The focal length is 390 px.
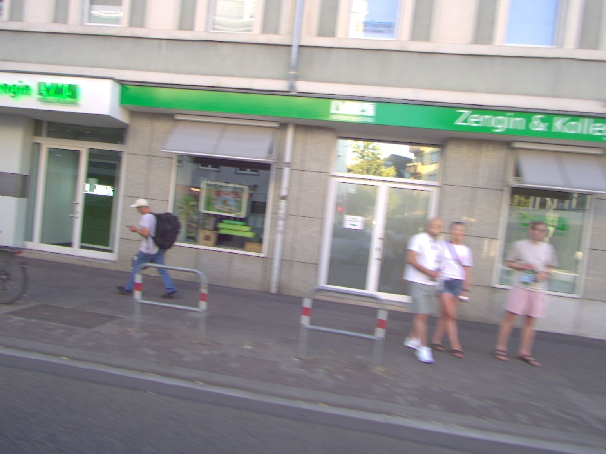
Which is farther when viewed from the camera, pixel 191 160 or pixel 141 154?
pixel 191 160

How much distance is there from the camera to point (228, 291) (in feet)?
24.1

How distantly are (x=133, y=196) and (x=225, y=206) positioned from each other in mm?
1927

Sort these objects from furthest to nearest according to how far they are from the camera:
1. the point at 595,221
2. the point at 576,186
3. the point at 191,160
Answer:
the point at 191,160 → the point at 595,221 → the point at 576,186

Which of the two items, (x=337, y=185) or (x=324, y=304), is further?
(x=337, y=185)

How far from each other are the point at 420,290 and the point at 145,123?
6385mm

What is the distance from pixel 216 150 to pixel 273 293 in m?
2.85

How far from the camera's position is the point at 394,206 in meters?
7.79

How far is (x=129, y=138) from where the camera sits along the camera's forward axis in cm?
809

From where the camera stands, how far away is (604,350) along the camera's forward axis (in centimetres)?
620

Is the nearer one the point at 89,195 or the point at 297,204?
the point at 297,204

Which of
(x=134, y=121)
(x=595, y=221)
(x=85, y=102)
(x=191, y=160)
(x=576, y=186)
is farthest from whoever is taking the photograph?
(x=191, y=160)

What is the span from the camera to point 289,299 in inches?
287

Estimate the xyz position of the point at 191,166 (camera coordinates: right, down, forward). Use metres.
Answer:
(-2.54, -1.31, 8.76)

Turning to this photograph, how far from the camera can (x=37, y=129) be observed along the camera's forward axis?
8863 mm

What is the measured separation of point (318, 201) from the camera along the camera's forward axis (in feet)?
24.9

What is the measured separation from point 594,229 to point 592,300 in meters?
1.22

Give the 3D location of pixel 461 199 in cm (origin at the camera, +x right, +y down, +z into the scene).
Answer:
(294, -49, 725)

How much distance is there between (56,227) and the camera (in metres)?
9.81

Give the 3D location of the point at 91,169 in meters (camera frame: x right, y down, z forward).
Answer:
(-5.61, -1.46, 10.19)

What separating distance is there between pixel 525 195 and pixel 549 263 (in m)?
7.28

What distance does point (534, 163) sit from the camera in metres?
6.81

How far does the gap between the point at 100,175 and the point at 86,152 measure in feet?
5.52
